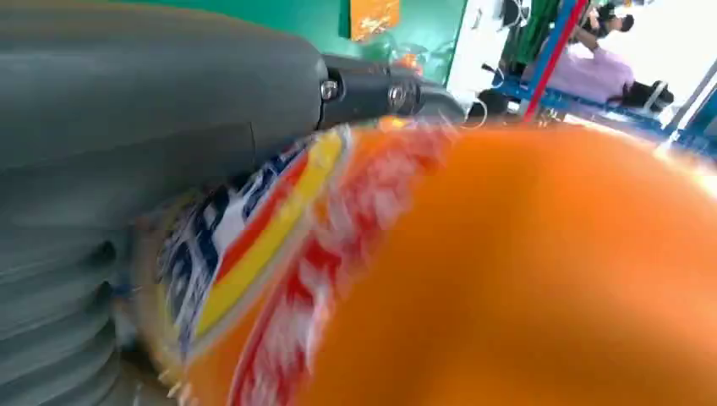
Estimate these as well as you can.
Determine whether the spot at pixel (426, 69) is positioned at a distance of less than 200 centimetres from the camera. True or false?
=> True.
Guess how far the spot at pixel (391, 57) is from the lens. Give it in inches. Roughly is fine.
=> Estimated at 23 inches.
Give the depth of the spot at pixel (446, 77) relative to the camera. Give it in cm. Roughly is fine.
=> 82 centimetres, roughly.
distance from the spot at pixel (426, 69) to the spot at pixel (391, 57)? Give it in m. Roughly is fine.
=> approx 0.16 metres
